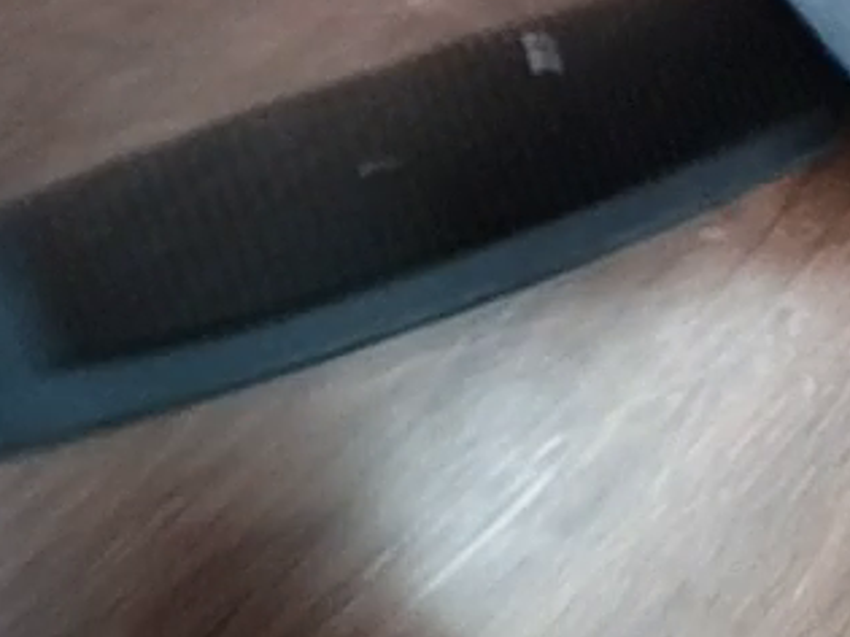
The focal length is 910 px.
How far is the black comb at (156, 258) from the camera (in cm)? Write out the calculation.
Real size: about 2.7 cm
Endpoints: (123, 160), (204, 398)
Size in the image = sqrt((204 - 123)^2 + (398 - 160)^2) = 251 px
Depth = focal length * real size / size in the image = 910 * 2.7 / 251 = 9.8 cm
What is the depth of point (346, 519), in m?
0.100
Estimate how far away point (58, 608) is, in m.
0.095
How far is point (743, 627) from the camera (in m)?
0.113
